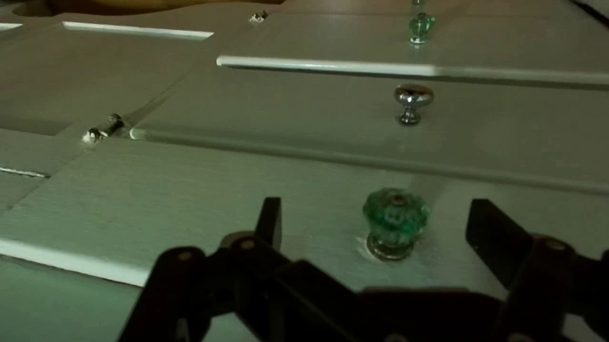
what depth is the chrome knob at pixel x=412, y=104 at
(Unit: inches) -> about 10.6 inches
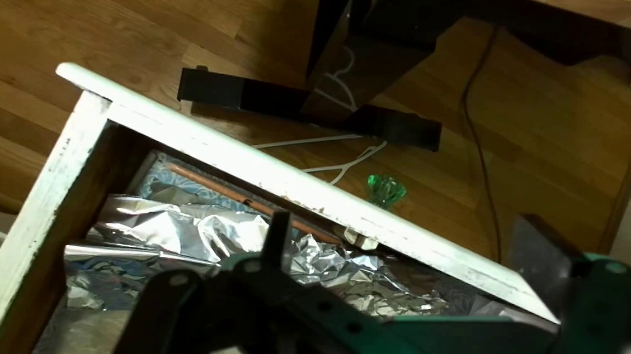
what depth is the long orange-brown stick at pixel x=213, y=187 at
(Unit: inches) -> about 13.4 inches
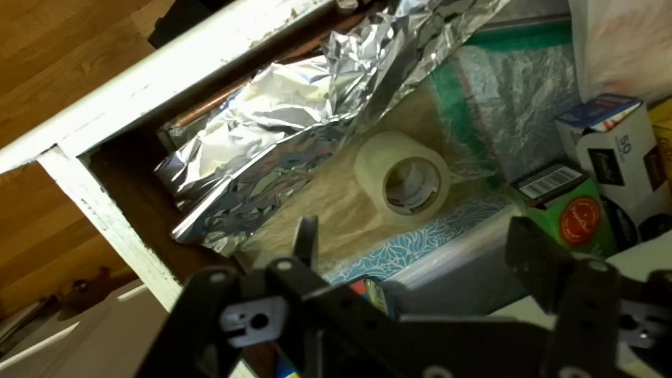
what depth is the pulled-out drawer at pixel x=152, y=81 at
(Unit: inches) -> about 8.0 inches
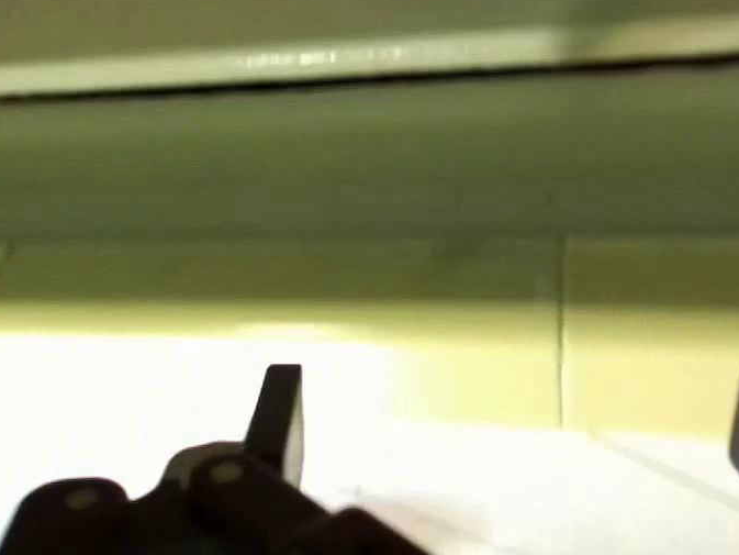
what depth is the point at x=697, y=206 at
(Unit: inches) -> about 7.7 inches
